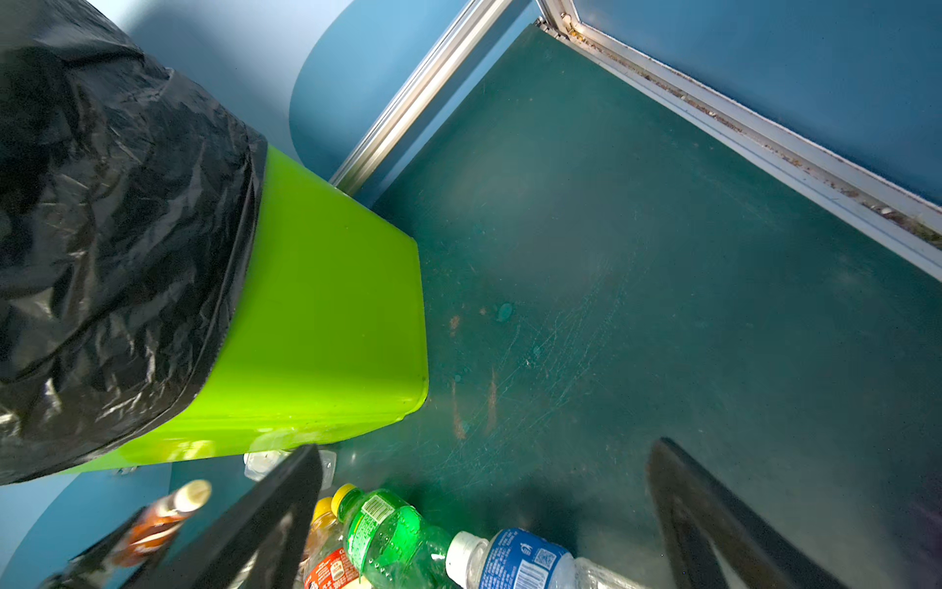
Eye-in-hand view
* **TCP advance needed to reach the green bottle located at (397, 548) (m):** 0.090
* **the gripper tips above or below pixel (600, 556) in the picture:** above
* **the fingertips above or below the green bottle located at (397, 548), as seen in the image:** above
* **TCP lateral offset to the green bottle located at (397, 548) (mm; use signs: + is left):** 64
